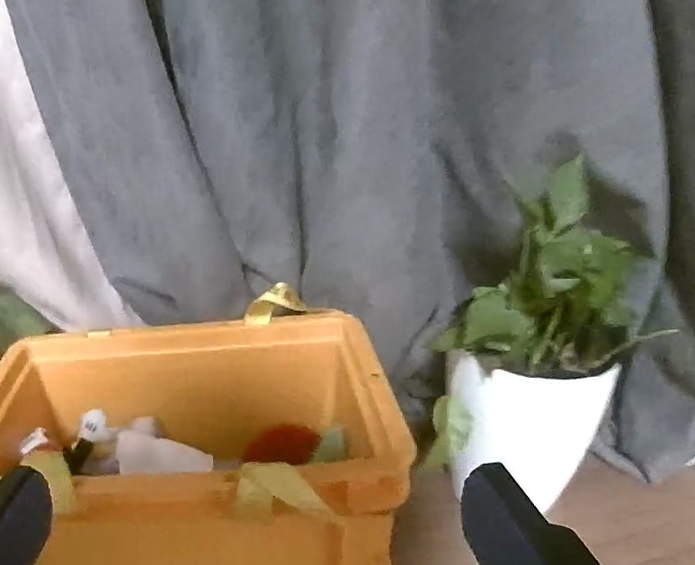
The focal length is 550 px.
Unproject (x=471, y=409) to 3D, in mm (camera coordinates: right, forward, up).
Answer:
(90, 382, -89)

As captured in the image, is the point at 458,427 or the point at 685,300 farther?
the point at 685,300

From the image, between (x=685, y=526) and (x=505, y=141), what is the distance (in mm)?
377

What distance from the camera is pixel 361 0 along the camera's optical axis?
0.35m

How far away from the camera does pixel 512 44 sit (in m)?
0.40

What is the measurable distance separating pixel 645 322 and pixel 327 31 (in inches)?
14.96

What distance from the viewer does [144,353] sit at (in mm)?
423

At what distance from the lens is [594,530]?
40.9cm

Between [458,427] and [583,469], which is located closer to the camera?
[458,427]

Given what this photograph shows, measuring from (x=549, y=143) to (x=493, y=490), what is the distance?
0.38 metres

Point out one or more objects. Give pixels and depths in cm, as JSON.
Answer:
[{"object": "orange plastic crate", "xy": [191, 558], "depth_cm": 30.6}, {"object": "green plant", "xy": [542, 377], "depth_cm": 35.1}]

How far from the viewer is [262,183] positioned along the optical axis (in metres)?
0.45

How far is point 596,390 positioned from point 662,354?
0.15 m

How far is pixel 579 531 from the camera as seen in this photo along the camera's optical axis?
409 mm

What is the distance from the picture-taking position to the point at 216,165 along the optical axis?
42.7 centimetres

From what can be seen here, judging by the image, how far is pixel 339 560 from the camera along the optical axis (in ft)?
1.06

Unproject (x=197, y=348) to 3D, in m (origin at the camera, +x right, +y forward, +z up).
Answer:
(-0.120, 0.431, -0.053)

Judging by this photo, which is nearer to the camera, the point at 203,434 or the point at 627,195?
the point at 627,195
